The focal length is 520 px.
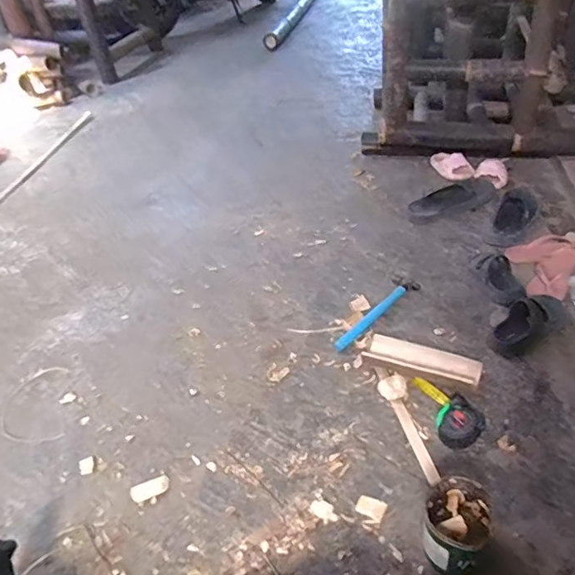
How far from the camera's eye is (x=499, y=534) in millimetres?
771

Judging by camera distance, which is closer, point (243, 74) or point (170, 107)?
point (170, 107)

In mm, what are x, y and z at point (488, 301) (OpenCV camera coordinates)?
(459, 32, 1148)

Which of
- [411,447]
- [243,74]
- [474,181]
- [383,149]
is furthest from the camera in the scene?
[243,74]

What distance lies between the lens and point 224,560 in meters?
0.83

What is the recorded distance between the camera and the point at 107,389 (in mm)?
1146

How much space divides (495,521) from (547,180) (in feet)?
3.65

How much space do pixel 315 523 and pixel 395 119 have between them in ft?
3.94

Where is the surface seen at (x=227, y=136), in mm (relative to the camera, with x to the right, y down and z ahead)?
(-215, -568, 2022)

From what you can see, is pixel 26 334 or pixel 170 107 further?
pixel 170 107

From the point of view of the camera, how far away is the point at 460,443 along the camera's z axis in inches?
35.40

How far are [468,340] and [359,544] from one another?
1.577 feet

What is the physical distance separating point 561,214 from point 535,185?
166 mm

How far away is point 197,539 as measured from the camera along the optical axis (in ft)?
2.82

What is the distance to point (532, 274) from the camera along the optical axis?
116.8 cm

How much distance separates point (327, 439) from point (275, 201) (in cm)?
88.8

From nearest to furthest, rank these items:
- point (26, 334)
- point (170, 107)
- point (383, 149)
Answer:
point (26, 334) < point (383, 149) < point (170, 107)

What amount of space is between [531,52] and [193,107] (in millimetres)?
1362

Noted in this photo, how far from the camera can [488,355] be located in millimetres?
1041

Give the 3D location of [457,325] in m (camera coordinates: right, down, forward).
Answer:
(0.378, 0.084, 1.122)

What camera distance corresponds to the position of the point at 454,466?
87.4 centimetres

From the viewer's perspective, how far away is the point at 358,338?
1.14m

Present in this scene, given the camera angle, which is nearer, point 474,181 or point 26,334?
point 26,334
